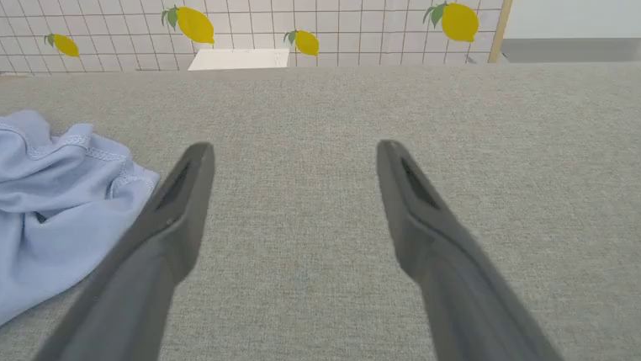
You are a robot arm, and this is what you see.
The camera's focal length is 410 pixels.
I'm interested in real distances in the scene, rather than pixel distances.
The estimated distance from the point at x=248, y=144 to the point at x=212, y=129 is 3.9 centimetres.
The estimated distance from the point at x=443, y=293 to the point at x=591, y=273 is 21.8 centimetres.
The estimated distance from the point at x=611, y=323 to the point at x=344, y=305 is 13.4 centimetres.
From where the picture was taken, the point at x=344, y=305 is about 22.9 centimetres away.
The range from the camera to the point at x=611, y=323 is 22.7 centimetres.
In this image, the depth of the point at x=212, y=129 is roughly 33.9 centimetres.
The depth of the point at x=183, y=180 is 9.2 centimetres.
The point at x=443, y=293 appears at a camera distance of 7.3 centimetres.
